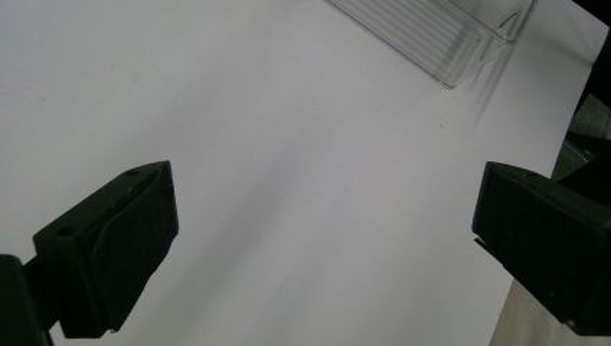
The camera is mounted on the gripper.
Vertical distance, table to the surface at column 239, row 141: 0 inches
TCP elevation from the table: 5 inches
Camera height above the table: 9 inches
